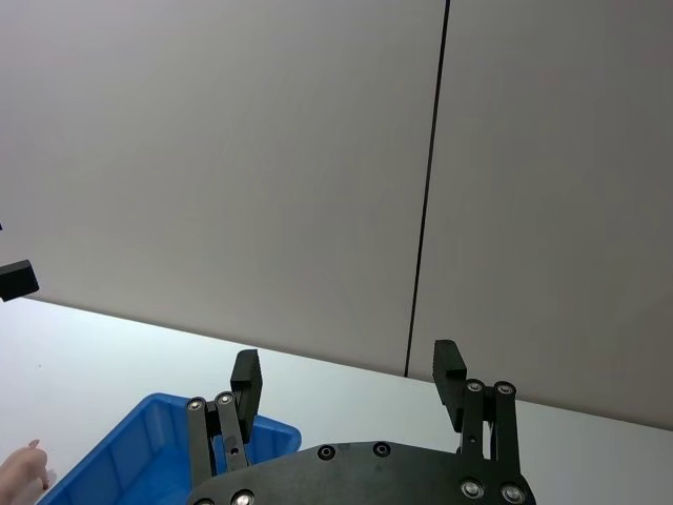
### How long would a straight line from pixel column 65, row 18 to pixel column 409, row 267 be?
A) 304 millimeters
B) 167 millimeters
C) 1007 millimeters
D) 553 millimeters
D)

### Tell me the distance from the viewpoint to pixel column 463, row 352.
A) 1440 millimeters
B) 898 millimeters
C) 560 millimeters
C)

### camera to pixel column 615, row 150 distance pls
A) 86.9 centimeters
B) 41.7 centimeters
B)

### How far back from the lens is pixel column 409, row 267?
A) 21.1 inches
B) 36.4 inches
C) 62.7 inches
A)

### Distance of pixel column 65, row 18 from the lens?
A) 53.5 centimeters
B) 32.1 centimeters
A)

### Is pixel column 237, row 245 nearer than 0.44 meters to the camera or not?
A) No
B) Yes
A)

